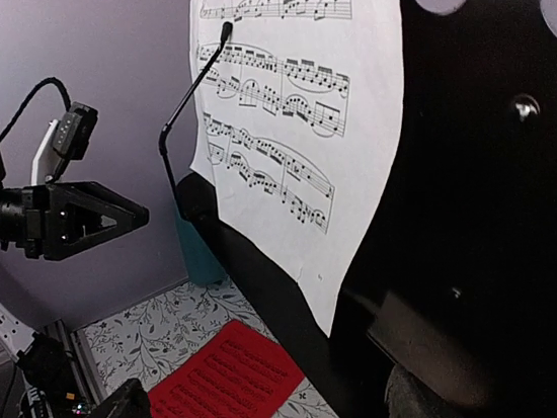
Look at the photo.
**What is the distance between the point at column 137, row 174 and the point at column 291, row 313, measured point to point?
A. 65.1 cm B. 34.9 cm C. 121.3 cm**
A.

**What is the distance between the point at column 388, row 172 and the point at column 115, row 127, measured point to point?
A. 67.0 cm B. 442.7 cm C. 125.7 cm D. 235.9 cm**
A.

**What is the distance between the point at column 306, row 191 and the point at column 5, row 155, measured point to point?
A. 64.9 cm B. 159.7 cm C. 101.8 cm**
A.

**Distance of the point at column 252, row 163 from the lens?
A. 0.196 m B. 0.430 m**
A.

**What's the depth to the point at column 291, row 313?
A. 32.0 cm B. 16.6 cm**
B.

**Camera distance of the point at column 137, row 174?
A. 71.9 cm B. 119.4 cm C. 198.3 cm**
A.

